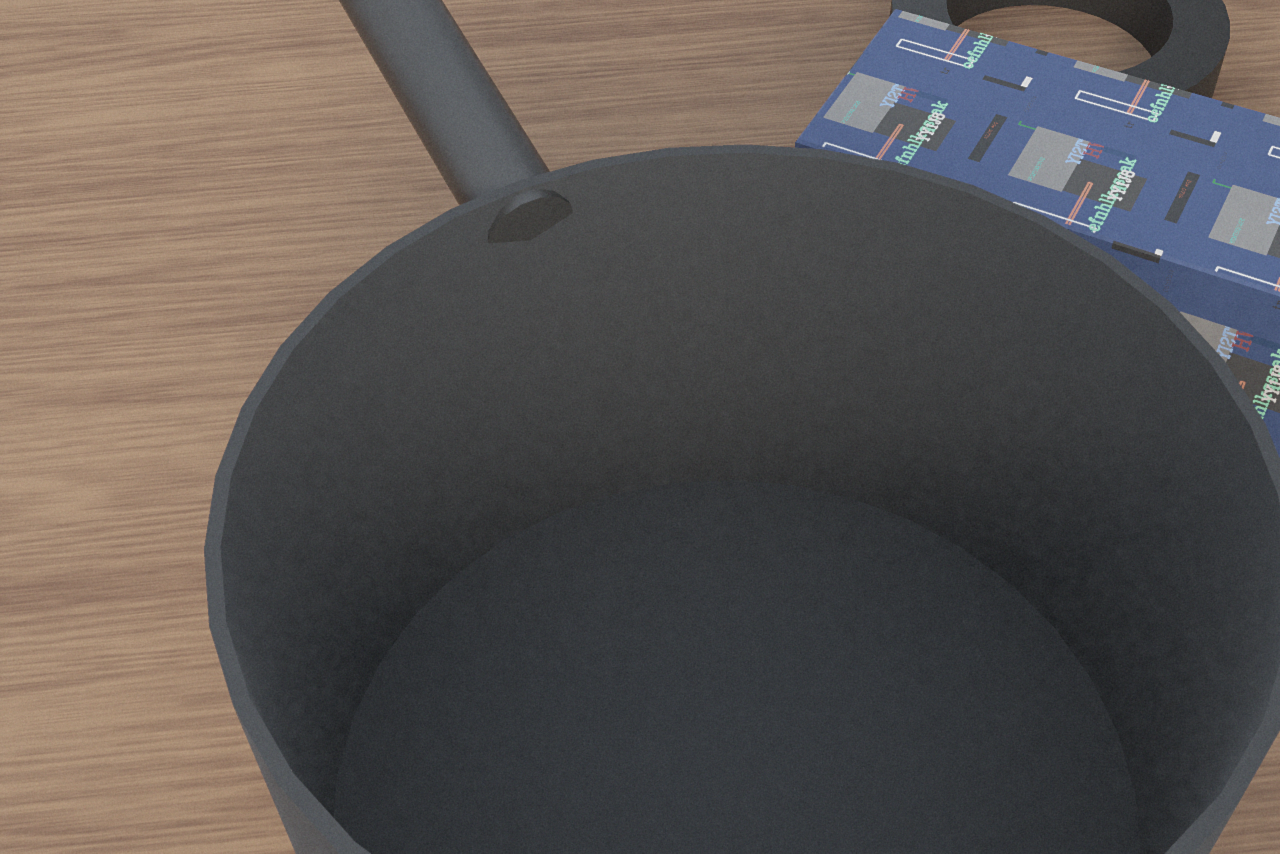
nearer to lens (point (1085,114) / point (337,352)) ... point (337,352)
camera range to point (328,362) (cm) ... 34.6
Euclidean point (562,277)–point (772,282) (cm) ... 5.1
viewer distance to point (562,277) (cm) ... 38.7
